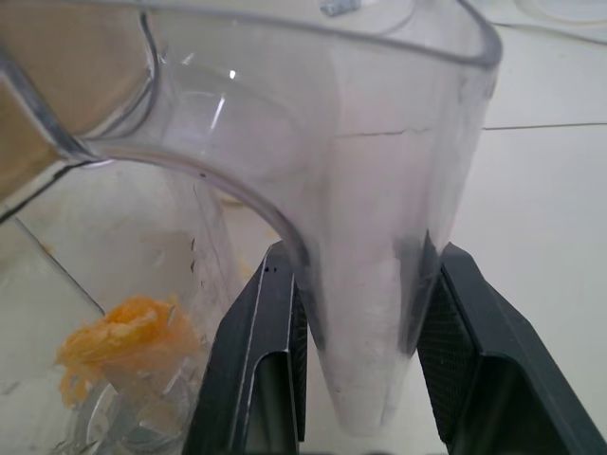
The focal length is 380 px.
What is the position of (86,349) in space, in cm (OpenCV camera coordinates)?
(-6.9, 4.0, 12.0)

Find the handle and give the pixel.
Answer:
(365, 314)

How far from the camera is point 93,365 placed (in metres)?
0.121

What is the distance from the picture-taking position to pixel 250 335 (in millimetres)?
62

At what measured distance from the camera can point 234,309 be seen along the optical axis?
67 mm

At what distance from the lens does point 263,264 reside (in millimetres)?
75

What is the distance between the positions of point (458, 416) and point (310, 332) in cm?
3.3

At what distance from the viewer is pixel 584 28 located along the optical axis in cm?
33.9

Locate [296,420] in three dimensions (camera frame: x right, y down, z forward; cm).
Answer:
(0.0, 3.5, 6.7)

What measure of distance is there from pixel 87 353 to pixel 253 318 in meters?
0.086

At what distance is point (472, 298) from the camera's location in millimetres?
66

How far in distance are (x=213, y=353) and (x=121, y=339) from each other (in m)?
0.076

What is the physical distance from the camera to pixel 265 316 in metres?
0.065

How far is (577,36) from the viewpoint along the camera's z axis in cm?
33.3
